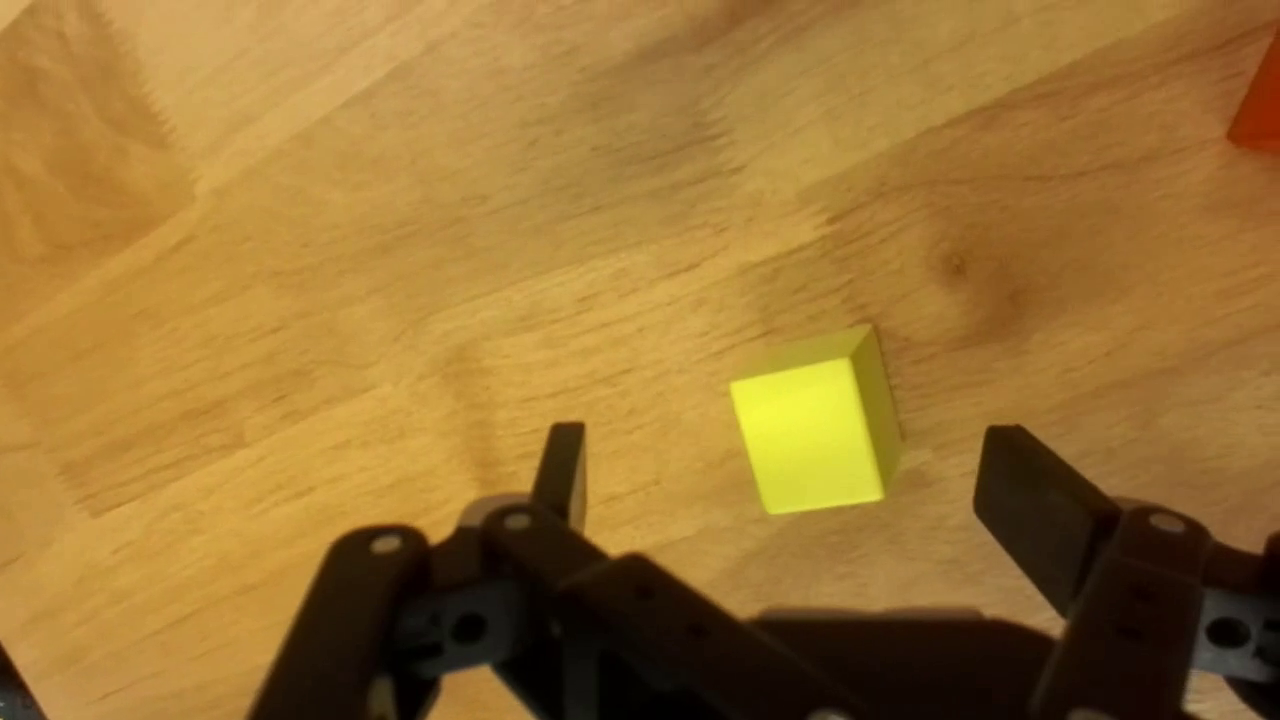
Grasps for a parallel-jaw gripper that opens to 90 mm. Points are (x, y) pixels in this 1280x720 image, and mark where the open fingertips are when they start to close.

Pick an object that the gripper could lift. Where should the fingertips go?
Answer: [[720, 424], [934, 374]]

